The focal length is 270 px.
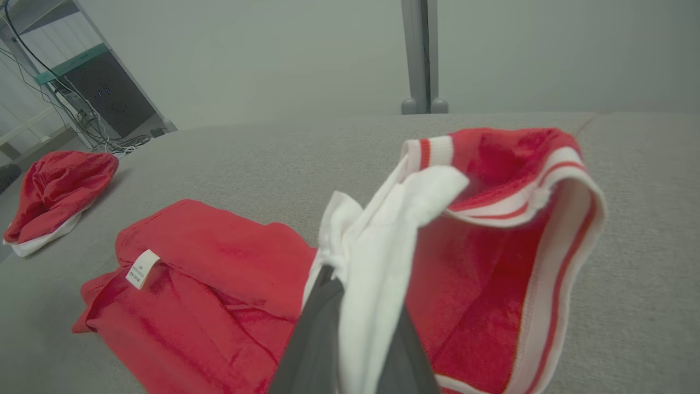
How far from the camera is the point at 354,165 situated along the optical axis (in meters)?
0.297

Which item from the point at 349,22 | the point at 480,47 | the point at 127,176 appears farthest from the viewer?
the point at 349,22

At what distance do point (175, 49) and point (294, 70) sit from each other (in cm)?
39.6

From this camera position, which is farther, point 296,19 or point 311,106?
point 311,106

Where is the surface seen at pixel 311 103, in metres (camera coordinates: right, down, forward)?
(-0.109, -0.328, 0.768)

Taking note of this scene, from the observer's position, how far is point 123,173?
1.533ft

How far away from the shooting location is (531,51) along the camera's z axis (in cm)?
48.9

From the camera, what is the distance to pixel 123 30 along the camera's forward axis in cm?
79.2

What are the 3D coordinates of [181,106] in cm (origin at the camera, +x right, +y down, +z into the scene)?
(-60.7, -40.6, 96.3)

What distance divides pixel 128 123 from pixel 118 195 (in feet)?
6.172

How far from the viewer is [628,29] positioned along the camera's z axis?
411mm

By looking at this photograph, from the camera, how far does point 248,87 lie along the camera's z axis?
0.802m

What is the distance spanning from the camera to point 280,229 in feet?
0.762

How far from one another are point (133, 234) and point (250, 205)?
0.367ft

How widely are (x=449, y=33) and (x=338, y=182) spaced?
0.454m

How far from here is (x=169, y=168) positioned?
1.381 feet

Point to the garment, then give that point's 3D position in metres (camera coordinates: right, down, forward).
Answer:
(219, 262), at (-0.104, 0.035, 0.214)

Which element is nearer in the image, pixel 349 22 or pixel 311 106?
pixel 349 22
